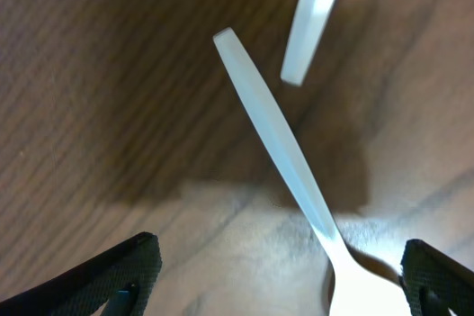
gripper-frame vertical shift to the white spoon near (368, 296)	down: 0.035 m
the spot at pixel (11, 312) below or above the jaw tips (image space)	below
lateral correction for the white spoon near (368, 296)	right
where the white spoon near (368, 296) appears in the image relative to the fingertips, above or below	below
